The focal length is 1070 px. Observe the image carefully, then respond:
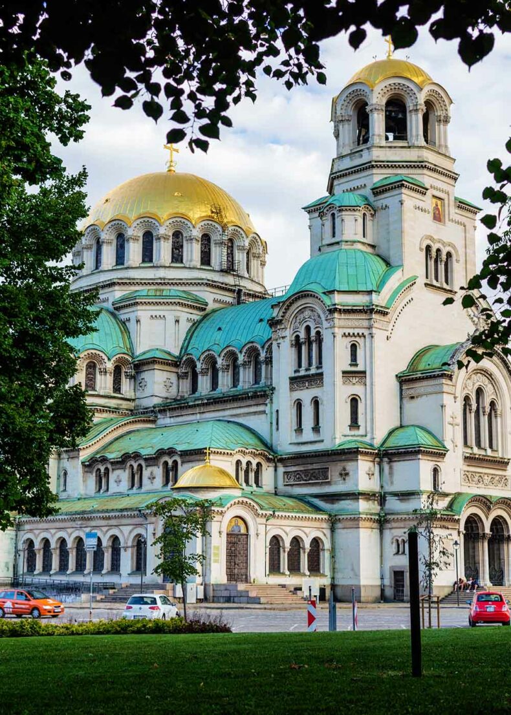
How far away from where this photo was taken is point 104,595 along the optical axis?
53.8 m

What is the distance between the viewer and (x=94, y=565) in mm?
60812

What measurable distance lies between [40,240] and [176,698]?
1415cm

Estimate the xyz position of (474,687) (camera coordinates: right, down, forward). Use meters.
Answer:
(2.71, 4.09, 13.25)

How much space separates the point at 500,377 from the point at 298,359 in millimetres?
12641

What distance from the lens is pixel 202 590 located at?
52.3 metres

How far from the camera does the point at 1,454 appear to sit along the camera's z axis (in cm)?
2380

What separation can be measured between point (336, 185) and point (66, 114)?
4243 centimetres

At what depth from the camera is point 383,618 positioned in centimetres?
4072

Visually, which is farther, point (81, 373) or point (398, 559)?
point (81, 373)

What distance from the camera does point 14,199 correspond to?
22.5m

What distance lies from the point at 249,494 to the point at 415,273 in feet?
53.4

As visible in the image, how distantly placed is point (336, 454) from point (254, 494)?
4.87m

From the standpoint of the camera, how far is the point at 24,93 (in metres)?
18.3

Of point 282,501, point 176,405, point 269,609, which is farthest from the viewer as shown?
point 176,405

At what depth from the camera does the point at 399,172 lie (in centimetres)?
6297

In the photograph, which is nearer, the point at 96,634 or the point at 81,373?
the point at 96,634

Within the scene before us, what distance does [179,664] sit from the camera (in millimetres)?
16672

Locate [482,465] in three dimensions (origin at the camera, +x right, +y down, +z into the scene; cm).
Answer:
(1290, 616, 6081)

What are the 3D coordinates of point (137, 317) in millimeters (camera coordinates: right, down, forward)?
(-8015, -2701, 72562)

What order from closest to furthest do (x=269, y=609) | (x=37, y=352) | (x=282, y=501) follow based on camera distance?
(x=37, y=352) → (x=269, y=609) → (x=282, y=501)

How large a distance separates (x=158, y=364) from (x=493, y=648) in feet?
173

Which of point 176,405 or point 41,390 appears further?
point 176,405
